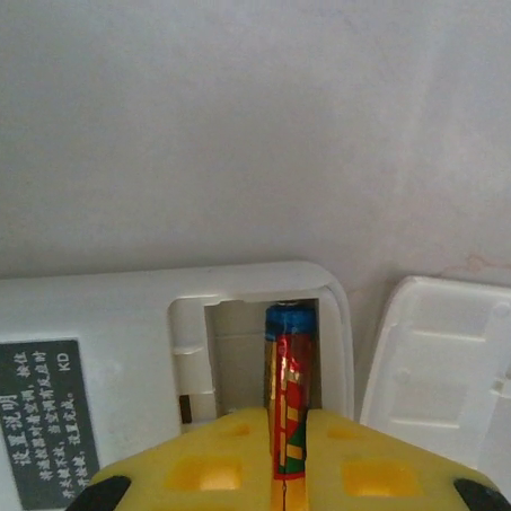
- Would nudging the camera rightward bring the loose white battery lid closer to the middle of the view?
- Yes.
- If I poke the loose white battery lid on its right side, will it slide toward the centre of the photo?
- Yes.
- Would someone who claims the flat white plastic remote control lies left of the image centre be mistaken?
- No.
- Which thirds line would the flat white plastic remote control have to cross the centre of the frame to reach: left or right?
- Right.
